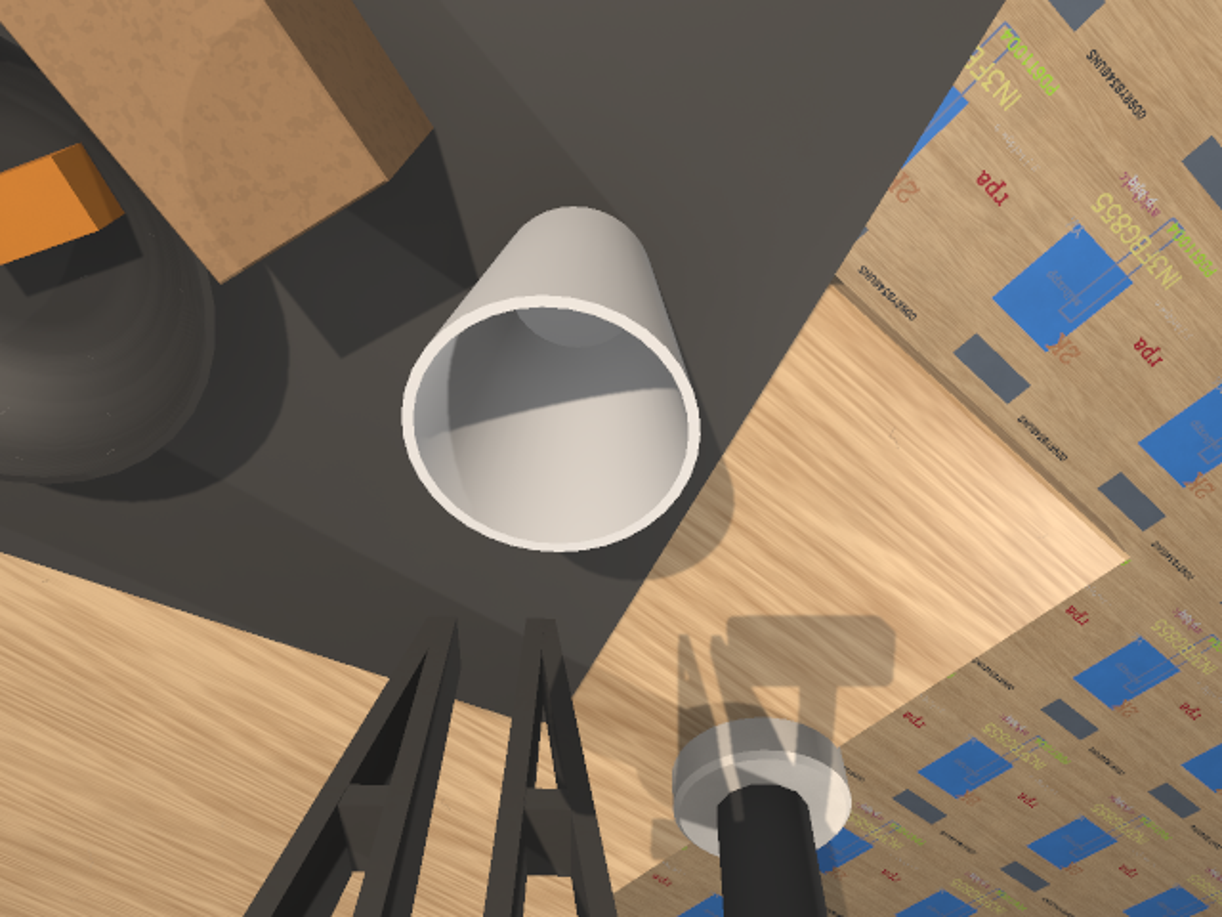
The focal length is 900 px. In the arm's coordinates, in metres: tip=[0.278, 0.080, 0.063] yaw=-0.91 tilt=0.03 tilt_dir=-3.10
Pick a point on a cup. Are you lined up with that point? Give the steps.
Cup: pixel (556, 392)
Spot straight below the gripper: (559, 307)
Offset right in the image ≈ -0.008 m
Offset up in the image ≈ -0.064 m
Image right, in the arm's axes = (cos(yaw), sin(yaw)) = (cos(-0.91), sin(-0.91)) = (0.614, -0.790)
Image up, in the arm's axes = (-sin(yaw), cos(yaw)) = (0.790, 0.614)
Move = offset right × image right + offset up × image up = -0.008 × (0.614, -0.790) + (-0.064) × (0.790, 0.614) = (-0.055, -0.033) m
Target = tip + move = (0.278, 0.080) + (-0.055, -0.033) = (0.223, 0.047) m
Length of the move = √((-0.055)² + (-0.033)²) = 0.064 m
Lined up (within 0.02 m)? 0.064 ≥ 0.02, so no
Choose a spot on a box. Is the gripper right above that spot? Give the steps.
Box: pixel (230, 109)
Spot straight below the gripper: (559, 307)
Offset right in the image ≈ -0.089 m
Offset up in the image ≈ 0.034 m
Image right, in the arm's axes = (cos(yaw), sin(yaw)) = (cos(-0.91), sin(-0.91)) = (0.614, -0.790)
Image up, in the arm's axes = (-sin(yaw), cos(yaw)) = (0.790, 0.614)
Move = offset right × image right + offset up × image up = -0.089 × (0.614, -0.790) + 0.034 × (0.790, 0.614) = (-0.028, 0.091) m
Target = tip + move = (0.278, 0.080) + (-0.028, 0.091) = (0.250, 0.171) m
Length of the move = √((-0.028)² + 0.091²) = 0.095 m
Lined up (within 0.02 m)? 0.095 ≥ 0.02, so no
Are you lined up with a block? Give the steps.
Block: pixel (52, 203)
Spot straight below the gripper: (559, 307)
Offset right in the image ≈ -0.171 m
Offset up in the image ≈ -0.005 m (measured in the arm's xy plane; from this camera angle, the point appears above the landing spot)
Image right, in the arm's axes = (cos(yaw), sin(yaw)) = (cos(-0.91), sin(-0.91)) = (0.614, -0.790)
Image up, in the arm's axes = (-sin(yaw), cos(yaw)) = (0.790, 0.614)
Move = offset right × image right + offset up × image up = -0.171 × (0.614, -0.790) + (-0.005) × (0.790, 0.614) = (-0.109, 0.132) m
Target = tip + move = (0.278, 0.080) + (-0.109, 0.132) = (0.169, 0.212) m
Length of the move = √((-0.109)² + 0.132²) = 0.171 m
Lined up (within 0.02 m)? 0.171 ≥ 0.02, so no
